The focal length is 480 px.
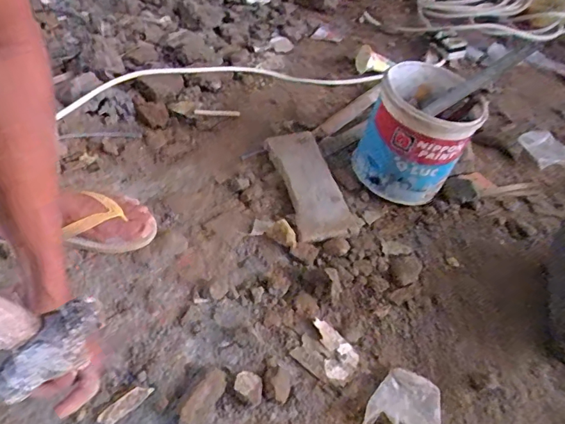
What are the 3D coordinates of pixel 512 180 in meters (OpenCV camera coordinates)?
(0.442, -0.060, 0.921)

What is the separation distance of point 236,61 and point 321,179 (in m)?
0.553

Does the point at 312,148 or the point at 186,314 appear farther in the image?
the point at 312,148

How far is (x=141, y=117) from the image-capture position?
1.009 meters

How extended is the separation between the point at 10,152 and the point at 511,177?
850 millimetres

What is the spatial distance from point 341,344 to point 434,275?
0.205 meters

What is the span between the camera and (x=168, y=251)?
70.0cm

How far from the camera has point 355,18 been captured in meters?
1.361

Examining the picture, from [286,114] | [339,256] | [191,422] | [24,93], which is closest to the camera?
[24,93]

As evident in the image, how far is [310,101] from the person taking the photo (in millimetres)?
1125

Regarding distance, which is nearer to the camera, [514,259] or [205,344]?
[205,344]

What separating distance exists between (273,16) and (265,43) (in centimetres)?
18.2

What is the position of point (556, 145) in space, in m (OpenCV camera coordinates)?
(0.528, -0.128, 0.923)

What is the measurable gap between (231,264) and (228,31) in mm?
852

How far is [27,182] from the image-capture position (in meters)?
0.381

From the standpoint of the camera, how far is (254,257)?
0.731m

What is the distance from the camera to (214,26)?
4.411 ft

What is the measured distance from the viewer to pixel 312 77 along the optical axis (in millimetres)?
1215

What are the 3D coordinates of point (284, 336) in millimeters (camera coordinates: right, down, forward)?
(2, 164, 632)

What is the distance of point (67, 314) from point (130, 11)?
126.4 centimetres

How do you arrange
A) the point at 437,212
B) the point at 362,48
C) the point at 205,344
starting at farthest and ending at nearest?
the point at 362,48
the point at 437,212
the point at 205,344

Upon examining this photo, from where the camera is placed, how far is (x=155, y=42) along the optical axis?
1.246 meters
